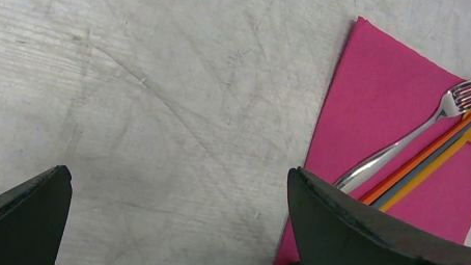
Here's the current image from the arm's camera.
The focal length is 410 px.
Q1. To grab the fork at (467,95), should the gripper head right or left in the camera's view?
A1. Right

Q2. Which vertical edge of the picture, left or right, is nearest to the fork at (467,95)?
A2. Right

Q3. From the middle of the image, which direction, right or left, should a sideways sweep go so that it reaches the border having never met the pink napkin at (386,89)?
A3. Left

